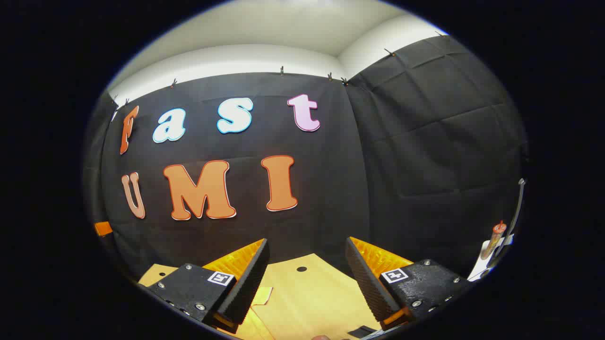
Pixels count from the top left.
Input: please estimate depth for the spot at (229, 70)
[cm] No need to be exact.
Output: Around 63 cm.
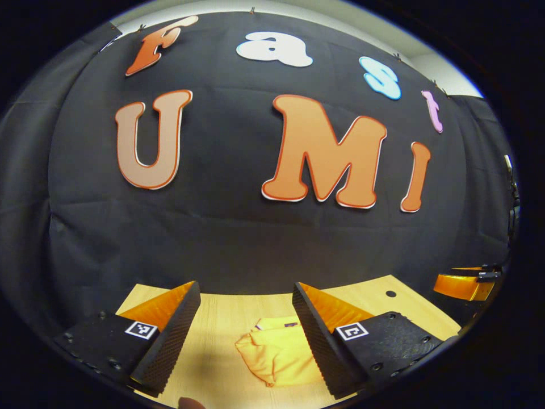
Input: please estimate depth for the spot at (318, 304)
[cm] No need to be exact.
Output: Around 11 cm.
